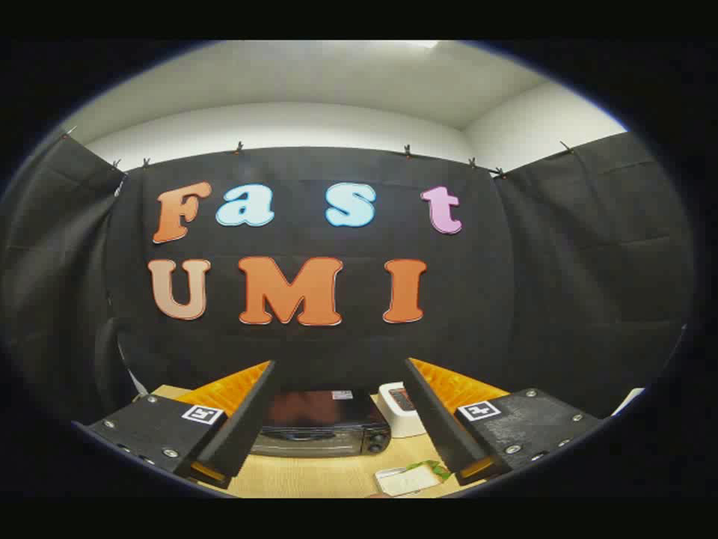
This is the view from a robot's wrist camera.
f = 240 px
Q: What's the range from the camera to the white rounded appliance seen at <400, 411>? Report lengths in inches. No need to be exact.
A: Maybe 20 in.
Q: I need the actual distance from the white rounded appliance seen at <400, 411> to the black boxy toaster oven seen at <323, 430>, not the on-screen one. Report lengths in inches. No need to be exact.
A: Looks like 9 in.
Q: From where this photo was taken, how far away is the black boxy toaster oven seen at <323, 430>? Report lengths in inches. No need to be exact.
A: Its depth is about 15 in.
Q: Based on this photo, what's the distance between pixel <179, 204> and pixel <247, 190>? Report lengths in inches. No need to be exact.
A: The distance is about 11 in.
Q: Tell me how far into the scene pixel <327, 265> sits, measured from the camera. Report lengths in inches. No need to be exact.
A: 32 in, roughly.
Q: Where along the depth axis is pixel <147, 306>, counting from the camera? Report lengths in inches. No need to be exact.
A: It's 26 in away.
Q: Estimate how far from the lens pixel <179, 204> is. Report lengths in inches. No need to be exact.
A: 28 in.
